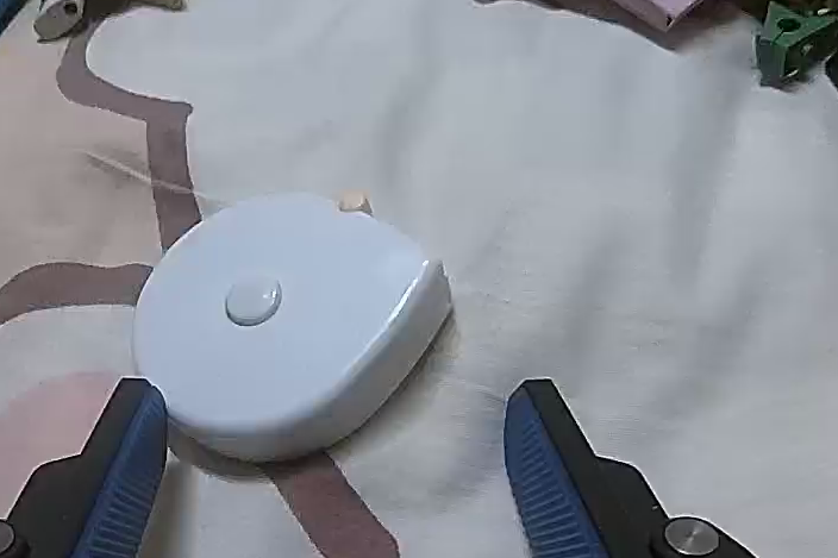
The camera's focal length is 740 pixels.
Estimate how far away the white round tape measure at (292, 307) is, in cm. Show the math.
Real span ≈ 5.2 cm
Edge pixels: (193, 440), (366, 209)
Apparent span = √((366 - 193)² + (440 - 209)²) = 289 px
Distance = focal length × real span / apparent span = 740 × 5.2 / 289 = 13.3 cm
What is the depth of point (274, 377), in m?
0.118
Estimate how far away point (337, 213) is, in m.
0.139
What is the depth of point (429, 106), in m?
0.171
